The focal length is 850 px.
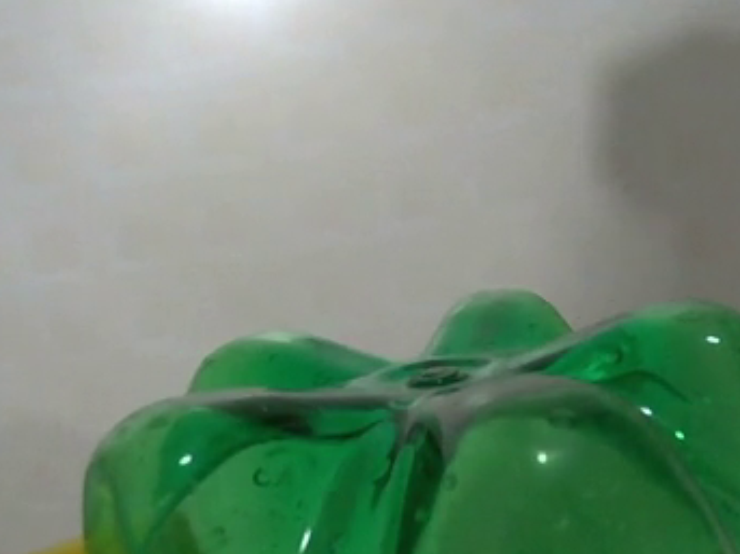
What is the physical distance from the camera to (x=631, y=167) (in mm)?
416

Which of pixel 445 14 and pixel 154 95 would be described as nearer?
pixel 445 14

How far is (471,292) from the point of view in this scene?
1.479 ft

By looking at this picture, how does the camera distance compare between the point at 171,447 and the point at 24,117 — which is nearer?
the point at 171,447

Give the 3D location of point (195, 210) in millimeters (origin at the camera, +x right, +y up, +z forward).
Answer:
(-87, 34, 446)

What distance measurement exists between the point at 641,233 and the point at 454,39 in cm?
13.8

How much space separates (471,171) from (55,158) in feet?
0.678

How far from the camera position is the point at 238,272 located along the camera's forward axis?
0.458 m

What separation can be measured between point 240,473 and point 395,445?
0.012 meters

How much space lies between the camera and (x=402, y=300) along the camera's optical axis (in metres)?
0.457

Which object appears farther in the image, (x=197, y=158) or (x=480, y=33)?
(x=197, y=158)

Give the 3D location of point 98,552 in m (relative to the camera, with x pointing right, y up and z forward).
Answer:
(-0.022, -0.022, 0.070)

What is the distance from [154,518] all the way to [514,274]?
392 millimetres

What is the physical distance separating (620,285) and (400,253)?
0.120 metres

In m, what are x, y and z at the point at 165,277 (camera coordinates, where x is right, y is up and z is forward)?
(-0.107, -0.001, 0.463)

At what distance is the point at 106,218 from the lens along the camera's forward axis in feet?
1.485

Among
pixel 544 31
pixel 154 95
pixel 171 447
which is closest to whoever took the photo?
pixel 171 447

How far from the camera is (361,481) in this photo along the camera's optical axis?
6.2 cm

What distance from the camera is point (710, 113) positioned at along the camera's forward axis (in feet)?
1.319

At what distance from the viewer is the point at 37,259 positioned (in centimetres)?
46.5

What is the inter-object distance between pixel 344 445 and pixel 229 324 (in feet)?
1.353

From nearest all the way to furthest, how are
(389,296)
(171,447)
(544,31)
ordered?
(171,447)
(544,31)
(389,296)

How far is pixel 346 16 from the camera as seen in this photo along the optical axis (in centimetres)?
40.2
